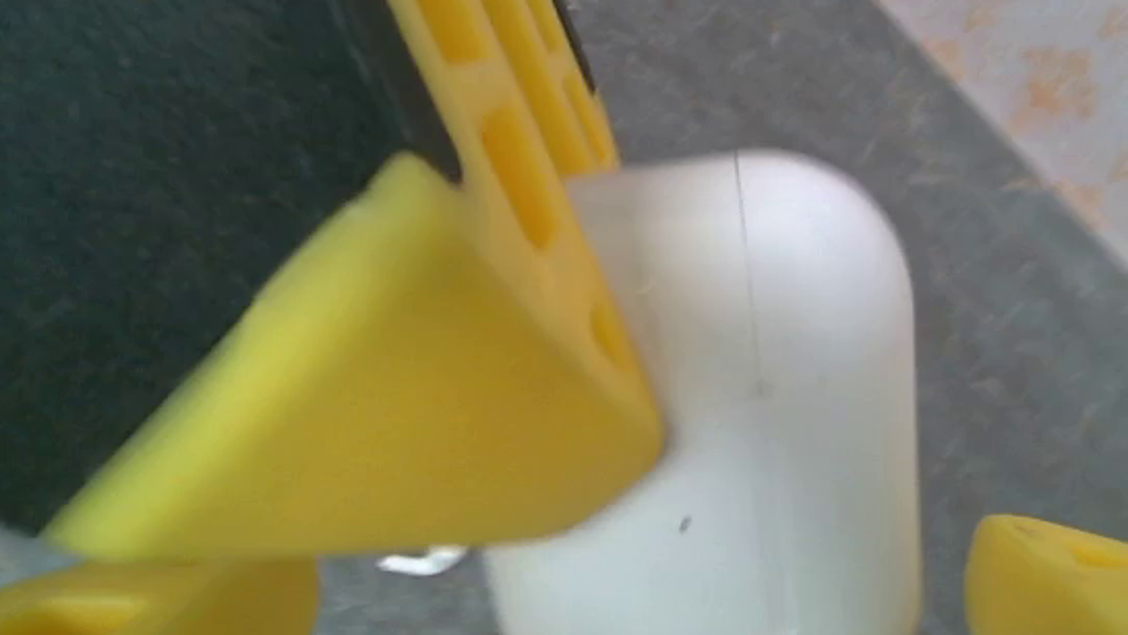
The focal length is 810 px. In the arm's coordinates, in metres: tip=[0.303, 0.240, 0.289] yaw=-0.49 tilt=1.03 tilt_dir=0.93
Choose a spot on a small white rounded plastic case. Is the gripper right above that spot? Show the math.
Small white rounded plastic case: pixel (744, 588)
Where the gripper would land: (642, 553)
Gap right in the picture ≈ 0.005 m
Gap up in the picture ≈ -0.007 m
Picture right, in the arm's axes = (cos(yaw), sin(yaw)) = (cos(-0.49), sin(-0.49)) = (0.882, -0.471)
Picture up, in the arm's axes = (-sin(yaw), cos(yaw)) = (0.471, 0.882)
Move = gap right · picture right + gap up · picture up = 0.005 · (0.882, -0.471) + (-0.007) · (0.471, 0.882) = (0.001, -0.009) m
Target = tip + move = (0.303, 0.240) + (0.001, -0.009) = (0.304, 0.231) m
Distance to move = √(0.001² + (-0.009)²) = 0.009 m
Lined up (within 0.02 m)? 0.009 < 0.02, so yes
